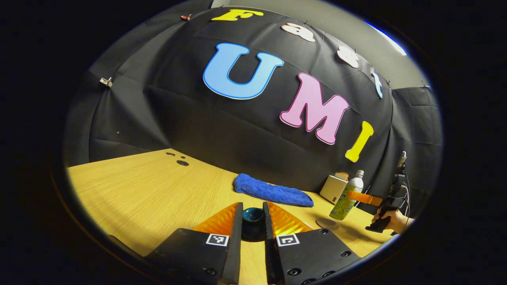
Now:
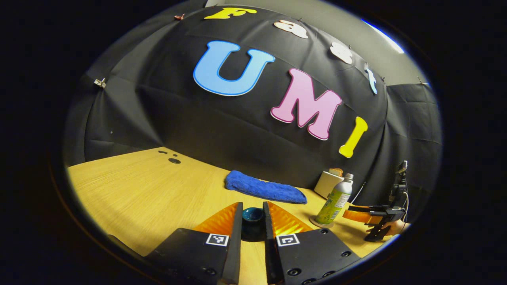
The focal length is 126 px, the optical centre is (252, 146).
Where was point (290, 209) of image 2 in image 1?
[295, 211]
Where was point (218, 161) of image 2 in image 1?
[226, 164]
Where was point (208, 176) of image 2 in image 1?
[216, 179]
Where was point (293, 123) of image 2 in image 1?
[301, 127]
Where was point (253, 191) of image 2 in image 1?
[262, 194]
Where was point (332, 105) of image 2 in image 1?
[339, 109]
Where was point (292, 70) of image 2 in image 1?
[301, 74]
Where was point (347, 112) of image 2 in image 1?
[354, 117]
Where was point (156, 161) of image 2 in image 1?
[164, 163]
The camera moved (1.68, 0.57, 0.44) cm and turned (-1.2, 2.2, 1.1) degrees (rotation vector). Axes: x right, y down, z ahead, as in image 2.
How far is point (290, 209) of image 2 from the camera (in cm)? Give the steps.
Same point in image 1: (295, 211)
Lens distortion: too large to triangulate
Depth ≈ 35.3 cm
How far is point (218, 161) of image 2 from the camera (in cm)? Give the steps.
Same point in image 1: (226, 164)
Lens distortion: small
Corrected for the turn = (226, 164) rotated by (1.2, -2.2, -1.1) degrees = (221, 162)
Parallax in x = 221 - 218 = 3 px, too small to triangulate
Depth ≈ 56.1 cm
